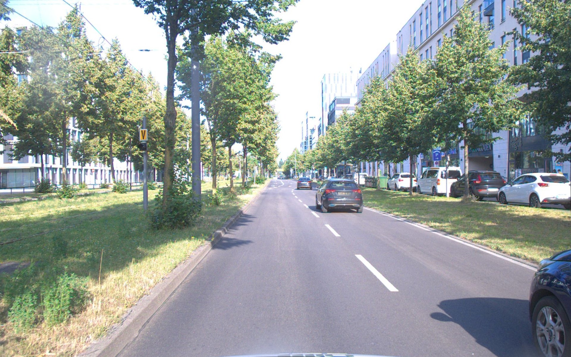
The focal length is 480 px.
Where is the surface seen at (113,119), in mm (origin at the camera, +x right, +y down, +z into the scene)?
(-15336, -4657, 41730)

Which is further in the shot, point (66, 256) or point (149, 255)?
point (66, 256)

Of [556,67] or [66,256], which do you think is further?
[556,67]

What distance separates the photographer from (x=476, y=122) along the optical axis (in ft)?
73.5

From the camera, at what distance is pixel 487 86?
21.8 metres

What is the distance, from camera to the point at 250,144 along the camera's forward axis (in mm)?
41147

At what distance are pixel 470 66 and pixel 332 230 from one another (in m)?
11.9

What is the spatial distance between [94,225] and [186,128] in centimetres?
4816

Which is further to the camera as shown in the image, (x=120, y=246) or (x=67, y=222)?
(x=67, y=222)

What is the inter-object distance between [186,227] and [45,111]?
19675 millimetres

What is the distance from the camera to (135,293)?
5.66 m

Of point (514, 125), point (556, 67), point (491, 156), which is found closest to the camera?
point (556, 67)

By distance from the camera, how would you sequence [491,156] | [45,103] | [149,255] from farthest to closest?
[491,156] > [45,103] > [149,255]

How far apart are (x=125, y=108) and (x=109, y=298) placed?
37.2 metres

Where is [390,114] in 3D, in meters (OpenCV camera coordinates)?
(6.36, -3.71, 30.40)

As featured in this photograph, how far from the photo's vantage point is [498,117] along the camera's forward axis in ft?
70.1

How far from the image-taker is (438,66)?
22.2m

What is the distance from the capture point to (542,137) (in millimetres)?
13529

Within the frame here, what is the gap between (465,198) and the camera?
74.6ft

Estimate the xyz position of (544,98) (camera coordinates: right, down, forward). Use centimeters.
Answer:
(731, -211, 1379)

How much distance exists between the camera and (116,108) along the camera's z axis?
4005 centimetres

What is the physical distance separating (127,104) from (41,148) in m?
16.7

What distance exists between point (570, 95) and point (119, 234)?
40.0ft
